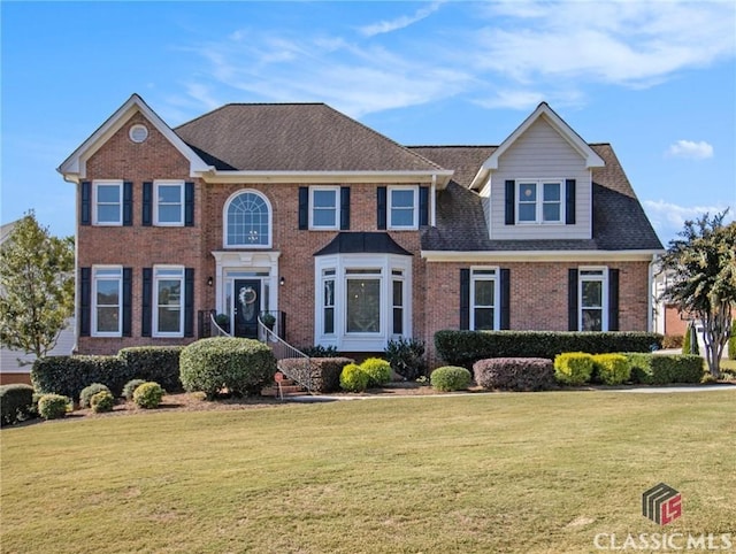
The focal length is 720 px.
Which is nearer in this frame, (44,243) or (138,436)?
(138,436)

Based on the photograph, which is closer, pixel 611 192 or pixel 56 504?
pixel 56 504

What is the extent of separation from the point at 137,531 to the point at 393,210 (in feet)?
53.0

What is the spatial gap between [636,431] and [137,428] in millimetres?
8879

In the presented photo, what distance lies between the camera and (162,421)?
46.9 ft

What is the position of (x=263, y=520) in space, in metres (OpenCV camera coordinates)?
(-1.12, 2.61, 7.76)

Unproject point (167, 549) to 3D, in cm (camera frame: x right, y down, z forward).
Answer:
(-202, 275, 728)

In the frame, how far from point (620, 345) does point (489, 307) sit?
154 inches

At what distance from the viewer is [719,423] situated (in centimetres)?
1174

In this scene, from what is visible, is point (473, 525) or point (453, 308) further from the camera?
point (453, 308)

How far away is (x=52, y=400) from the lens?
16188mm

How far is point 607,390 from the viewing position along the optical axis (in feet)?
56.7

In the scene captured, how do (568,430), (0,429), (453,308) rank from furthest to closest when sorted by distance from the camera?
(453,308), (0,429), (568,430)

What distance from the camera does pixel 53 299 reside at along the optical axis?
2486 centimetres

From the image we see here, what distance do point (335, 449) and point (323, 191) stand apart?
13556 mm

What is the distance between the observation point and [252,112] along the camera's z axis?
25.9 metres

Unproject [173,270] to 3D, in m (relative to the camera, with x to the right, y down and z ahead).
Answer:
(-6.02, -0.20, 22.30)

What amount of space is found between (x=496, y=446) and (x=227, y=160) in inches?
614

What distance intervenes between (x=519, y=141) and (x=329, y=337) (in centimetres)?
834

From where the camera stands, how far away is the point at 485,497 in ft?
26.2

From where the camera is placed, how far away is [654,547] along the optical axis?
676cm

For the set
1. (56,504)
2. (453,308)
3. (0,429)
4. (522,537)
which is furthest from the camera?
(453,308)

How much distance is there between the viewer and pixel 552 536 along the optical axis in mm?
7020
